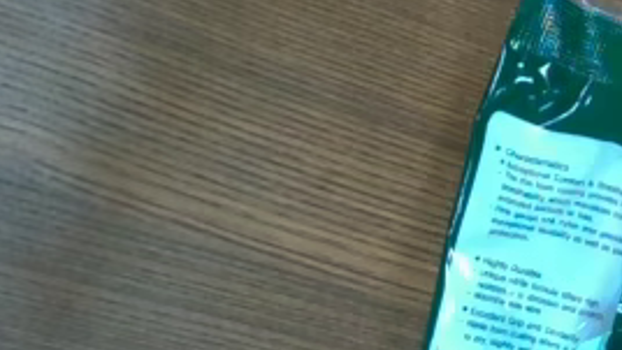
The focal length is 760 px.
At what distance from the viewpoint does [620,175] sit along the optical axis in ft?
0.713

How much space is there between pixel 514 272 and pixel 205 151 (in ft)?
0.323

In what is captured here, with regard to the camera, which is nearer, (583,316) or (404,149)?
(583,316)

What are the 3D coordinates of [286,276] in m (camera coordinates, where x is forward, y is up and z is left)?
(0.229, -0.030, 0.006)

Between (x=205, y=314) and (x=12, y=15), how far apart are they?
0.344 feet

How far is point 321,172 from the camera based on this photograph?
0.233 m

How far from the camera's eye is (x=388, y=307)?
22.8 centimetres

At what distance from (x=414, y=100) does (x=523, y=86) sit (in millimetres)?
34

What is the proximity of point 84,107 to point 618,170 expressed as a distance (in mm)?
160

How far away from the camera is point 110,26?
23.8 centimetres

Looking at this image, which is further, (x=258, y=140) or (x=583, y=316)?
(x=258, y=140)

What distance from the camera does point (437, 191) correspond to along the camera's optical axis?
0.761 feet

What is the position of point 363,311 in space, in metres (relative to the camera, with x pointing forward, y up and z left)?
(0.228, -0.041, -0.016)

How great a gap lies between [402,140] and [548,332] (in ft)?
0.240

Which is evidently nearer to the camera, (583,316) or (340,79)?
(583,316)

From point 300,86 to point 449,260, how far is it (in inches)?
2.77

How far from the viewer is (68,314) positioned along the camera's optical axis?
0.228 meters

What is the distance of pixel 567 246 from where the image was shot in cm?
21.4

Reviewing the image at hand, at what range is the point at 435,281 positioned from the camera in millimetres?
229

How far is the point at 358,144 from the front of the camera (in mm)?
234

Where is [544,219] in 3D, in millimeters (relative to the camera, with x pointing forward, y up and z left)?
(216, -13, -69)
